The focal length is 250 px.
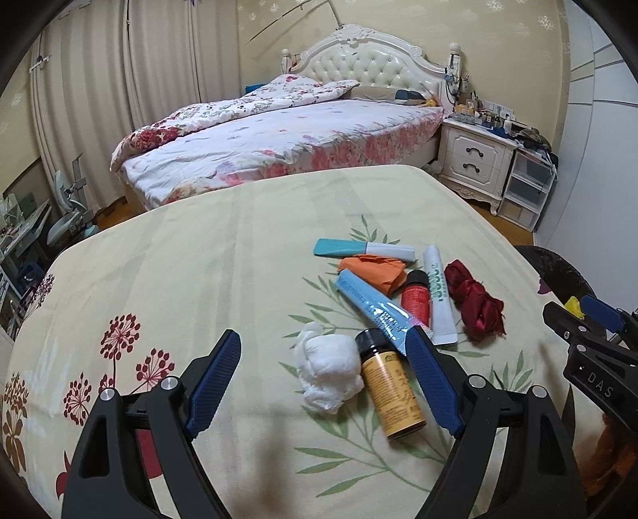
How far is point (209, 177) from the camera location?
41.8 centimetres

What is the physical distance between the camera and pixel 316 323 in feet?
0.582

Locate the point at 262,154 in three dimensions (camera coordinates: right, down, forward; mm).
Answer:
(-141, -264, 513)

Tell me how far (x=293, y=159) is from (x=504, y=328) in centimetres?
55.4

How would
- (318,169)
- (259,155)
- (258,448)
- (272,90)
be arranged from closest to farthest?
(258,448)
(259,155)
(318,169)
(272,90)

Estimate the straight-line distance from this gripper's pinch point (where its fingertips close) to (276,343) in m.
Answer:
0.052

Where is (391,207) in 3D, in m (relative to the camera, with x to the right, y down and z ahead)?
(0.085, -0.076, 0.288)

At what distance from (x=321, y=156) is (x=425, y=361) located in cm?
63.8

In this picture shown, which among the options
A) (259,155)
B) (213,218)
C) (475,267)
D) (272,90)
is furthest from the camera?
(272,90)

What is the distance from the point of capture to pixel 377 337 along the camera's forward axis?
0.478 ft

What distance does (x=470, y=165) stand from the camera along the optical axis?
1.314 m

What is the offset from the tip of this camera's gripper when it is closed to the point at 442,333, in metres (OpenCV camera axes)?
(0.087, 0.013, 0.028)

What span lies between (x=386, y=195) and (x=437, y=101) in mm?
1805

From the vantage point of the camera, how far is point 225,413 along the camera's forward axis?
128 millimetres

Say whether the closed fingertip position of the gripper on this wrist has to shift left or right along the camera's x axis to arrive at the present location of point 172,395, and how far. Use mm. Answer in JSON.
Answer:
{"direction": "left", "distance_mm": 50}

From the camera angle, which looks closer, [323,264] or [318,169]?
[323,264]

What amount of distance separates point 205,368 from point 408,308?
0.432 feet

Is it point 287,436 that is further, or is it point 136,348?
point 136,348

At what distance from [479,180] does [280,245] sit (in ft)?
5.446

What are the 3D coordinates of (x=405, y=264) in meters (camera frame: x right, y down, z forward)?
(0.076, -0.003, 0.217)

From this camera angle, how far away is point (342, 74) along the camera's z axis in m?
1.736

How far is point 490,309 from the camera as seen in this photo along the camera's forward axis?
5.76 inches

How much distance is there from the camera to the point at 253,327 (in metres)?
0.177

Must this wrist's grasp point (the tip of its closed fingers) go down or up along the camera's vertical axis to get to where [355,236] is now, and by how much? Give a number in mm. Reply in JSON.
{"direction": "up", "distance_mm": 68}

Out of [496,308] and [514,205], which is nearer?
[496,308]

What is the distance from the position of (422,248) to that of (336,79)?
7.741 feet

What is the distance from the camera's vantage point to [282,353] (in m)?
0.160
